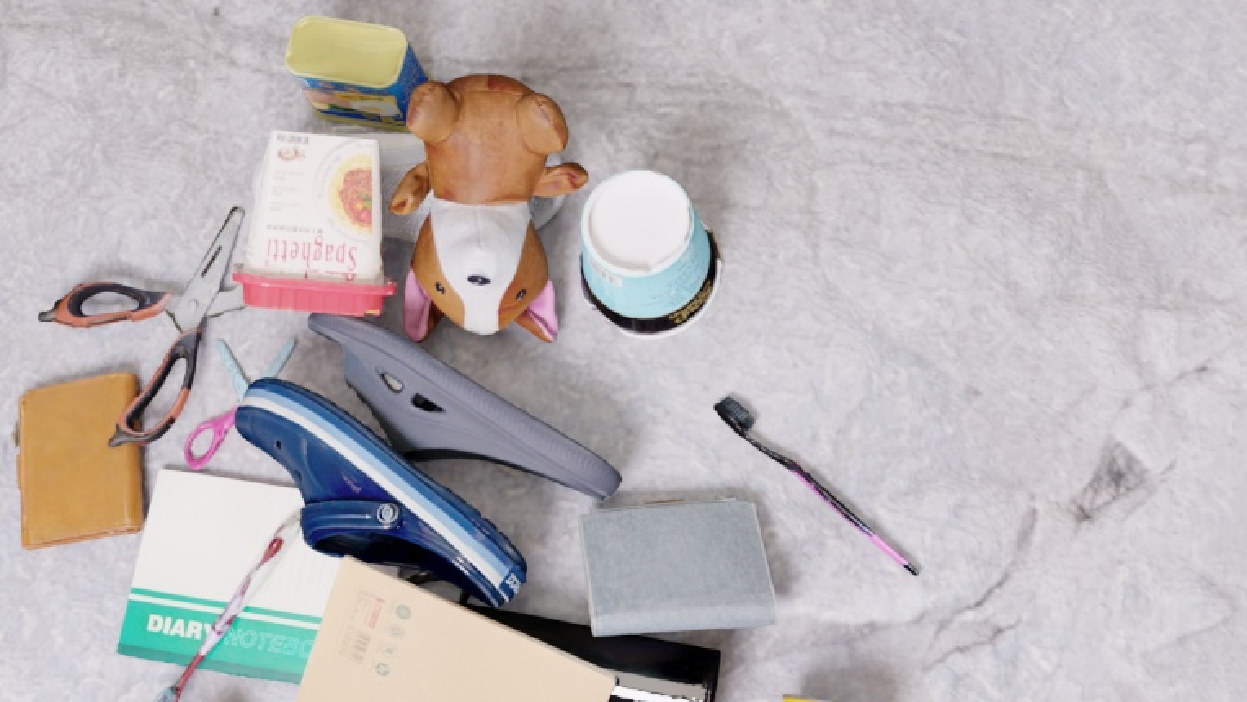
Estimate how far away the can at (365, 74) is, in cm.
118.7
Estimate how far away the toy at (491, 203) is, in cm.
108.3
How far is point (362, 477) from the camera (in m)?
1.04
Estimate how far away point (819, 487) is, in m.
1.08
